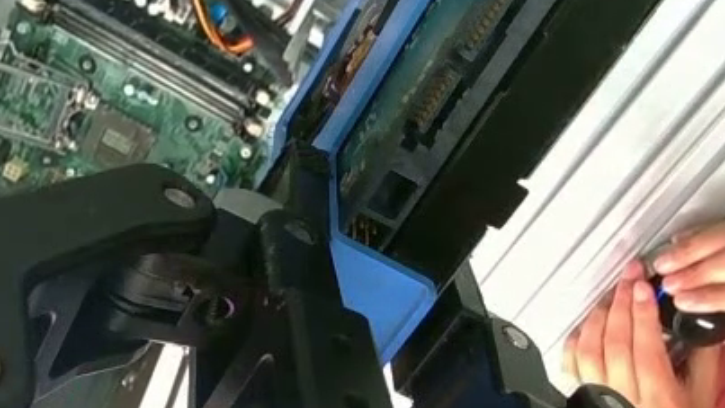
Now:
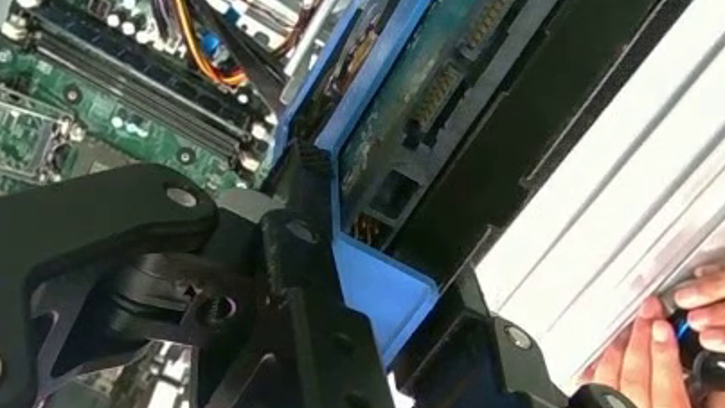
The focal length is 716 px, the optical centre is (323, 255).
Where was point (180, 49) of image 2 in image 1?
[190, 20]
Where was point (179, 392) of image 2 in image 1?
[185, 353]
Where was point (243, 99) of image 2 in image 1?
[248, 68]
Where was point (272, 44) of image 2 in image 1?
[275, 14]
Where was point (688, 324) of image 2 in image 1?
[664, 288]
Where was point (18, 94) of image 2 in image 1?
[37, 63]
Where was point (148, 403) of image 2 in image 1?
[155, 362]
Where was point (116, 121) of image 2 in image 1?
[128, 89]
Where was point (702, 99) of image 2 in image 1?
[680, 70]
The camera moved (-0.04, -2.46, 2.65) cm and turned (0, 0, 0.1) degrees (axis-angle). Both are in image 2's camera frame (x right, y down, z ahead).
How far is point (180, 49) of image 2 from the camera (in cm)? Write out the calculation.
Same point in image 1: (190, 20)
Lens distortion: small
Corrected for the turn = (190, 20) rotated by (0, 0, -0.1) degrees = (190, 20)
Disparity in y = 20 − 49 = -29 px
Pixels from centre = 20 − 255 = -235 px
Depth = (focal length × move down − pixels from centre × move ahead) ÷ disparity = (716 × (-2.46) − (-235) × 2.65) ÷ (-29) = (-1761.36 − (-622.75)) ÷ (-29) = -1138.61 ÷ (-29) = 39.3 cm
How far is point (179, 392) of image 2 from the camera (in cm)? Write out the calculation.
Same point in image 1: (185, 353)
Lens distortion: small
Corrected for the turn = (185, 353) rotated by (0, 0, -0.1) degrees = (185, 353)
Disparity in y = 353 − 392 = -39 px
Pixels from centre = 353 − 255 = 98 px
Depth = (focal length × move down − pixels from centre × move ahead) ÷ disparity = (716 × (-2.46) − 98 × 2.65) ÷ (-39) = (-1761.36 − 259.7) ÷ (-39) = -2021.06 ÷ (-39) = 51.8 cm
